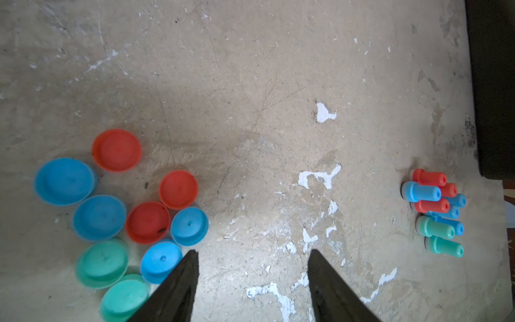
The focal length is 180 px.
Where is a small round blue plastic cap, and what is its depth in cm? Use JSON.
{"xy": [65, 182], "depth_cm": 10.7}
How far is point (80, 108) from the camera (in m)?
0.115
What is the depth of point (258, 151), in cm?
16.5
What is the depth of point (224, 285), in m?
0.146
